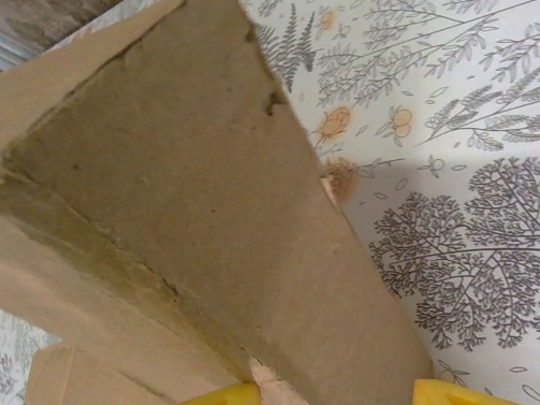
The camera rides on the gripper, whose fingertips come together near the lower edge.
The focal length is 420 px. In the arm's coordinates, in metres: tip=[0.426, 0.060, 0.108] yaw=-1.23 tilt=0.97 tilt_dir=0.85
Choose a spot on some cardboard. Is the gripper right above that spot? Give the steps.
Cardboard: pixel (170, 235)
Going straight down, the gripper lands at: (471, 399)
Error right in the picture ~ -0.002 m
Error up in the picture ~ 0.026 m
Picture right, in the arm's axes = (cos(yaw), sin(yaw)) = (cos(-1.23), sin(-1.23)) = (0.334, -0.942)
Picture up, in the arm's axes = (-sin(yaw), cos(yaw)) = (0.942, 0.334)
Move = error right * picture right + error up * picture up = -0.002 * (0.334, -0.942) + 0.026 * (0.942, 0.334) = (0.024, 0.011) m
New position = tip + move = (0.426, 0.060) + (0.024, 0.011) = (0.450, 0.071) m
Distance to move = sqrt(0.024**2 + 0.011**2) = 0.026 m
Lined up (within 0.02 m)? 0.026 >= 0.02, so no
